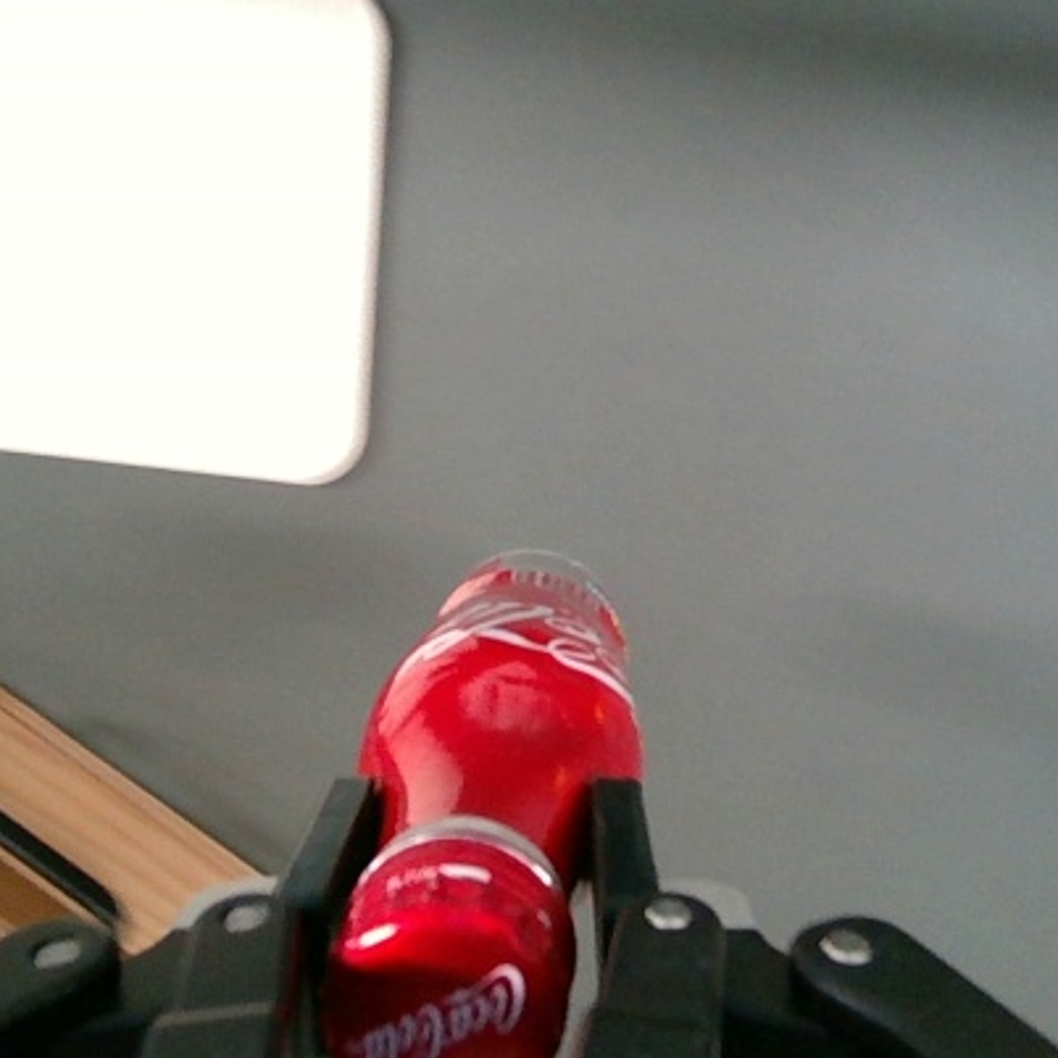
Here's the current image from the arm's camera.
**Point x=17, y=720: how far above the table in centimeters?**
Its height is 1.8 centimeters.

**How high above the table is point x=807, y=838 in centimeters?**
Its height is 0.0 centimeters.

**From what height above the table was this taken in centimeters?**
The camera is at 54.8 centimeters.

